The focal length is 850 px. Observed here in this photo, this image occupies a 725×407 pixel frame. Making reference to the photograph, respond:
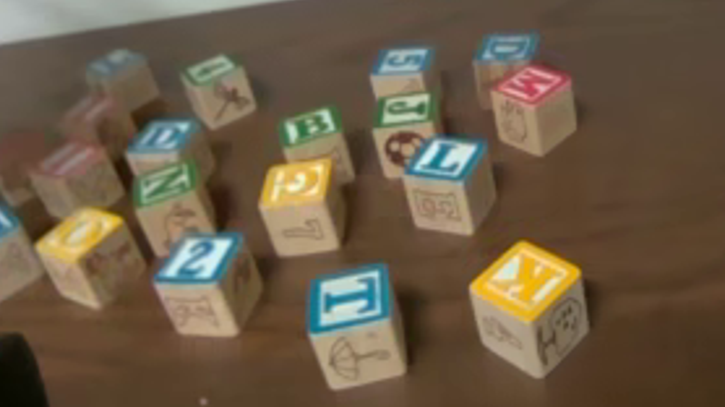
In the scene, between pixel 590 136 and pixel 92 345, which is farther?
pixel 590 136

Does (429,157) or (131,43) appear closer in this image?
(429,157)

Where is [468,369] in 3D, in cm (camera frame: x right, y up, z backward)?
(3.9, -6.0, -31.6)

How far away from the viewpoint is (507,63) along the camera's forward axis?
16.76 inches

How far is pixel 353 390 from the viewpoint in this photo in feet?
1.061

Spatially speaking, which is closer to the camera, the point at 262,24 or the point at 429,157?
the point at 429,157

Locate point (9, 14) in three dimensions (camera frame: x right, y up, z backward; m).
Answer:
(-0.274, 0.149, -0.677)

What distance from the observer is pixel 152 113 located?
1.758ft

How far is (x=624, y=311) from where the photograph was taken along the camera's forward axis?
0.317m

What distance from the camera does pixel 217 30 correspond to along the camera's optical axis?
0.619 metres

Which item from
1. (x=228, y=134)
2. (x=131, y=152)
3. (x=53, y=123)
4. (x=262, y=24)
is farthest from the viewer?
(x=262, y=24)

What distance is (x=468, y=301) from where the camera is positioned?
13.47 inches

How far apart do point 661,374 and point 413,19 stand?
32.9 cm

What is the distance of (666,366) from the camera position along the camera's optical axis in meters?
0.293

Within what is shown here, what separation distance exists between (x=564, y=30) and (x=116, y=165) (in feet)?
0.898

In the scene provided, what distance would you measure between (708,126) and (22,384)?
0.361 metres

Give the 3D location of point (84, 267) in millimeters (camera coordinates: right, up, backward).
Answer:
(-118, -26, -385)

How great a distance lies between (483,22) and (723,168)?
21.1 cm

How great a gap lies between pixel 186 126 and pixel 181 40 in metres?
0.188

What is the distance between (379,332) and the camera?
307 millimetres

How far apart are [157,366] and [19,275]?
10.4 cm

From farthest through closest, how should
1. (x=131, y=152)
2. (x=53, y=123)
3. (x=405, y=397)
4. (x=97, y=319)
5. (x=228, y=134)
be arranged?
(x=53, y=123)
(x=228, y=134)
(x=131, y=152)
(x=97, y=319)
(x=405, y=397)

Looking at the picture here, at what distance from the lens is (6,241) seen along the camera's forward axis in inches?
16.12
